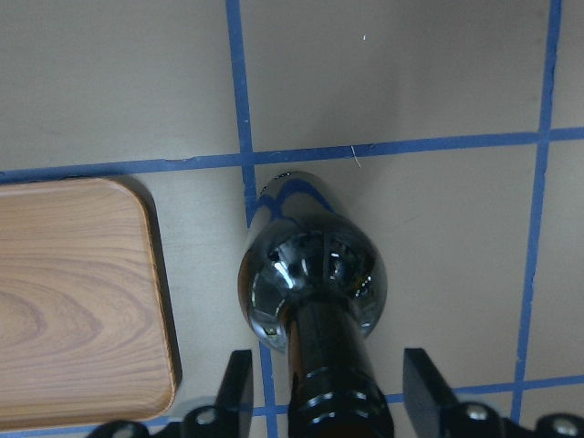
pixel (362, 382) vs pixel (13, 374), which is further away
pixel (13, 374)
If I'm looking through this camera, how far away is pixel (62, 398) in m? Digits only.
0.383
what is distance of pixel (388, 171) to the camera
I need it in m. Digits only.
0.343
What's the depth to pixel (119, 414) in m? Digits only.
0.390
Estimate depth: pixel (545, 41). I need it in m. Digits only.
0.322
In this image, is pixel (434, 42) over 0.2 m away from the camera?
Yes
